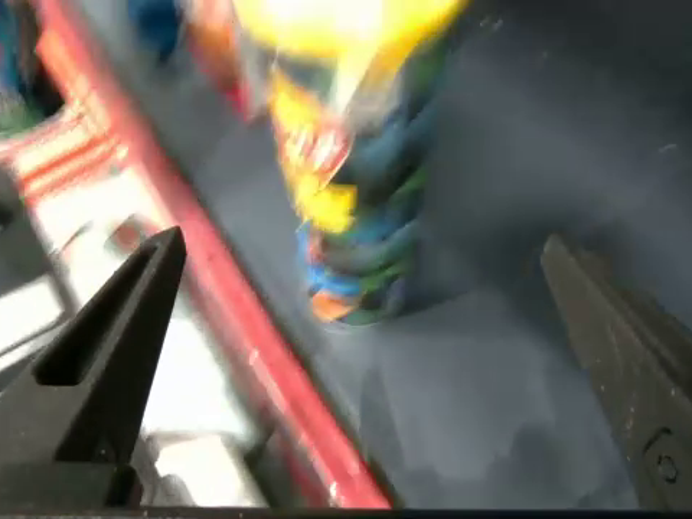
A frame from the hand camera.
**Check whether the can at (358, 215) lies at a greater depth than pixel (570, 211). Yes or no?**
No.

**How far from the camera would you say pixel (666, 378) is in centimetres?**
Estimated at 7.7 cm.

**Work out how far pixel (593, 289) is from the camera's viewpoint. Answer in centimetres.**
I'd say 9.8 cm.

**Estimate, in the real 3D scene, the distance from pixel (587, 98) to the can at (358, 215). Answer in centimetres.**
27.5 cm

